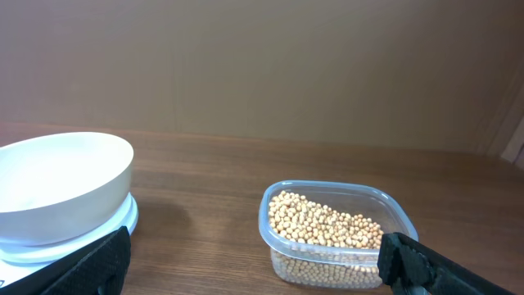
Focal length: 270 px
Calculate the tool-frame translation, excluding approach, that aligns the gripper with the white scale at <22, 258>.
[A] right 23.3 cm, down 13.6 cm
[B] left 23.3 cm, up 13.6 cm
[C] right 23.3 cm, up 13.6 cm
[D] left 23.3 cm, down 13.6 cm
D

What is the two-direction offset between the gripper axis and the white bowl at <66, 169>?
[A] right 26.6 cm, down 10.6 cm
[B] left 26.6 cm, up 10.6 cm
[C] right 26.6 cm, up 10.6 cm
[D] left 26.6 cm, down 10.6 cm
D

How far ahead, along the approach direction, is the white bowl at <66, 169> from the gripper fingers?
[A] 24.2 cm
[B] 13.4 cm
A

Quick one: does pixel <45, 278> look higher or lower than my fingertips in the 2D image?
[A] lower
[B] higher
A

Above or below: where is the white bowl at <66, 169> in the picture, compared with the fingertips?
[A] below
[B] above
B

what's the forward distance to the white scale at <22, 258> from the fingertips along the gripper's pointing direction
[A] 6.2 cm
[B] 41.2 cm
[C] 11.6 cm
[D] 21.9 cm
C

